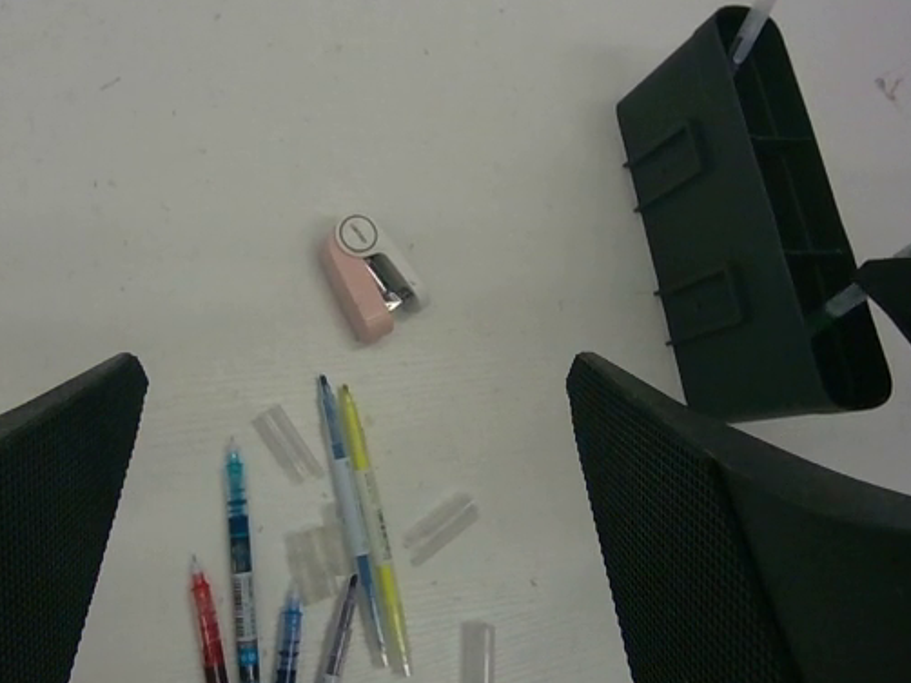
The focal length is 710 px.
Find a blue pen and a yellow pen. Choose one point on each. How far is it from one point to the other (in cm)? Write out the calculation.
Blue pen: at (293, 613), depth ≈ 33.5 cm
Yellow pen: at (358, 444), depth ≈ 36.7 cm
Difference across the image ≈ 8.0 cm
Depth difference = 36.7 - 33.5 = 3.2 cm
Straight-line distance = √(difference across the image² + depth difference²) = √(8.0² + 3.2²) = 8.6 cm
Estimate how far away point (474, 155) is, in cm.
45.0
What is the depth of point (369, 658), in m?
0.34
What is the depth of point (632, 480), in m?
0.11
